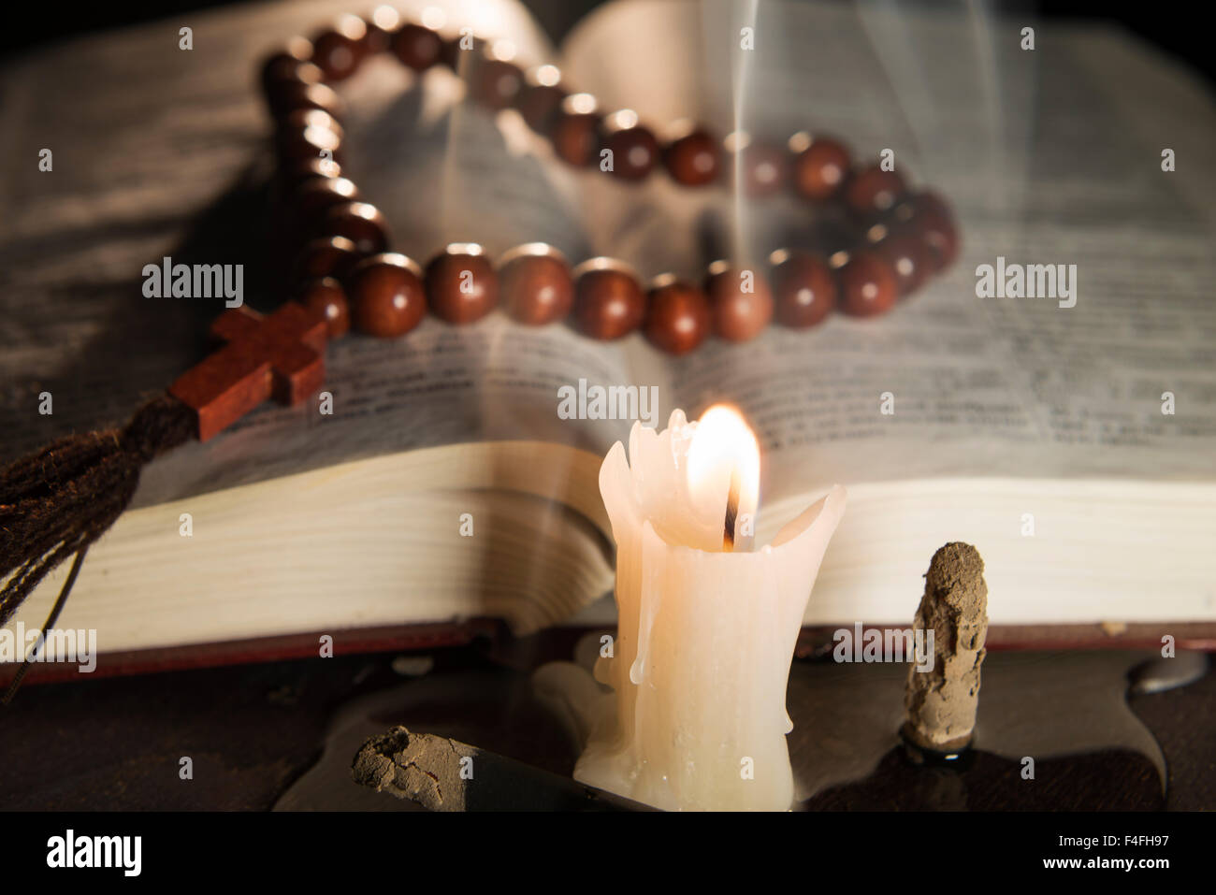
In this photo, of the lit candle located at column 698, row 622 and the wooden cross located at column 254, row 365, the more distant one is the wooden cross.
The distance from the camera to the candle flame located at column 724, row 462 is 20.4 centimetres.
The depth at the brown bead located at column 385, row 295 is 26.5 centimetres.
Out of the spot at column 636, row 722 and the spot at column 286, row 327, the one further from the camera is the spot at column 286, row 327.
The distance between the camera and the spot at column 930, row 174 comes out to 35.3 centimetres.
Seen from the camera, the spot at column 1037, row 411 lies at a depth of 26.6 centimetres.
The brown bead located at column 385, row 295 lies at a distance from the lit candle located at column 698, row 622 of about 8.8 centimetres.
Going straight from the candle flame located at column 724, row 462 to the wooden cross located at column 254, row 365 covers 8.0 centimetres.
